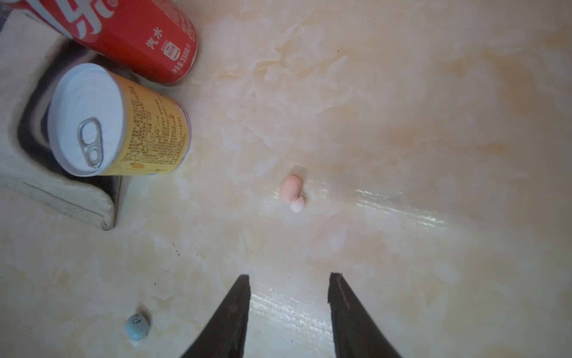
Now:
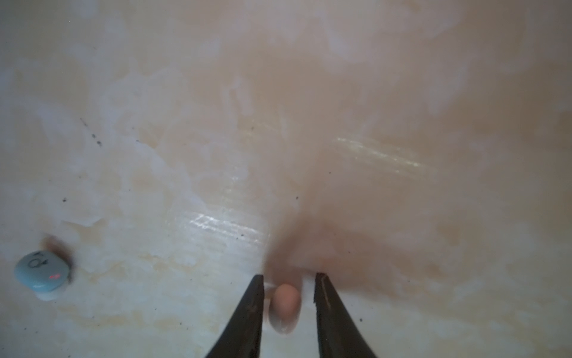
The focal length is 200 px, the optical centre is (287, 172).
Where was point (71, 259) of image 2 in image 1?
[150, 320]
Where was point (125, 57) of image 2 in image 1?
[197, 217]
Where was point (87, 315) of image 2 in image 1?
out of view
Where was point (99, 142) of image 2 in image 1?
[178, 254]
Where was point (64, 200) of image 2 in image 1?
[155, 283]
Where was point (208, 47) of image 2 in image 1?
[233, 215]
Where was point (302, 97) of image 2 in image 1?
[274, 239]
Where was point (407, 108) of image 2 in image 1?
[323, 248]
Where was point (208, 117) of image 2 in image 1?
[231, 246]
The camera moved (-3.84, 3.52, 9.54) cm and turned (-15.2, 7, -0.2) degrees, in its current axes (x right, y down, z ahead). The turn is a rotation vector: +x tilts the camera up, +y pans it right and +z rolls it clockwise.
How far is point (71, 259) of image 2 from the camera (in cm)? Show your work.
Same point in image 1: (150, 320)
Lens distortion: small, but non-square pixels can throw off triangulation
Depth by eye: about 11.4 cm
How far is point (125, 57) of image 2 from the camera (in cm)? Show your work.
Same point in image 1: (197, 217)
Lens distortion: small, but non-square pixels can throw off triangulation
Depth by eye: about 8.6 cm
